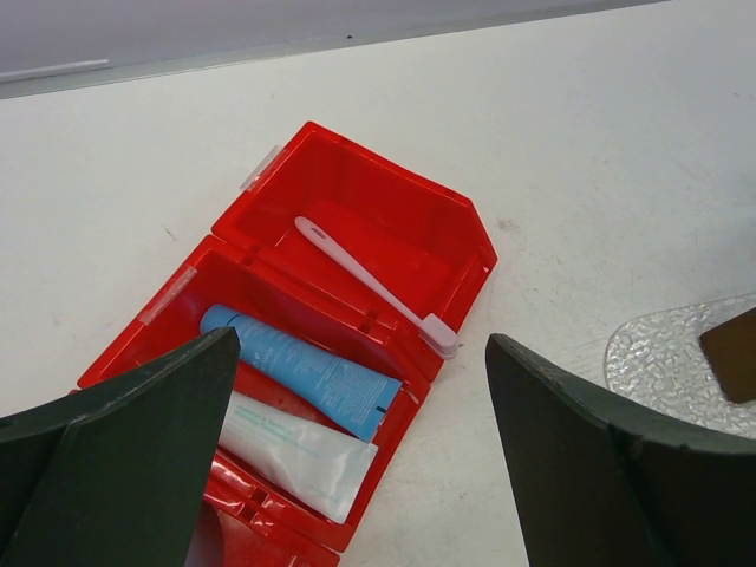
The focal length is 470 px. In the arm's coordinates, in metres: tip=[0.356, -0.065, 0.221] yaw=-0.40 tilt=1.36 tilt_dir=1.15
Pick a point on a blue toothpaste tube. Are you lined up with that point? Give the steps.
Blue toothpaste tube: at (350, 392)
Going straight down, the gripper lands at: (347, 432)
Gap right in the image: about 0.000 m
Gap up in the image: about 0.025 m
Image right, in the arm's axes = (cos(yaw), sin(yaw)) = (cos(-0.40), sin(-0.40)) = (0.921, -0.389)
Image up, in the arm's axes = (-sin(yaw), cos(yaw)) = (0.389, 0.921)
Move = gap right * image right + gap up * image up = 0.000 * (0.921, -0.389) + 0.025 * (0.389, 0.921) = (0.010, 0.023) m
Goal = tip + move = (0.356, -0.065) + (0.010, 0.023) = (0.366, -0.042) m
Distance to move = sqrt(0.010^2 + 0.023^2) = 0.025 m
Lined up (within 0.02 m)? 0.025 >= 0.02, so no
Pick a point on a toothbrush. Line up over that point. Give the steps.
Toothbrush: at (437, 333)
Going straight down, the gripper lands at: (347, 432)
Gap right in the image: about 0.054 m
Gap up in the image: about 0.058 m
Image right, in the arm's axes = (cos(yaw), sin(yaw)) = (cos(-0.40), sin(-0.40)) = (0.921, -0.389)
Image up, in the arm's axes = (-sin(yaw), cos(yaw)) = (0.389, 0.921)
Move = gap right * image right + gap up * image up = 0.054 * (0.921, -0.389) + 0.058 * (0.389, 0.921) = (0.072, 0.032) m
Goal = tip + move = (0.356, -0.065) + (0.072, 0.032) = (0.428, -0.033) m
Distance to move = sqrt(0.072^2 + 0.032^2) = 0.079 m
Lined up to begin with (within 0.02 m)? 0.079 >= 0.02, so no
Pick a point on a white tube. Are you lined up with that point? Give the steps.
White tube: at (311, 460)
Going straight down, the gripper lands at: (347, 432)
Gap right in the image: about -0.022 m
Gap up in the image: about -0.017 m
Image right, in the arm's axes = (cos(yaw), sin(yaw)) = (cos(-0.40), sin(-0.40)) = (0.921, -0.389)
Image up, in the arm's axes = (-sin(yaw), cos(yaw)) = (0.389, 0.921)
Move = gap right * image right + gap up * image up = -0.022 * (0.921, -0.389) + (-0.017) * (0.389, 0.921) = (-0.027, -0.007) m
Goal = tip + move = (0.356, -0.065) + (-0.027, -0.007) = (0.329, -0.072) m
Distance to move = sqrt((-0.027)^2 + (-0.007)^2) = 0.028 m
Lined up (within 0.02 m)? 0.028 >= 0.02, so no
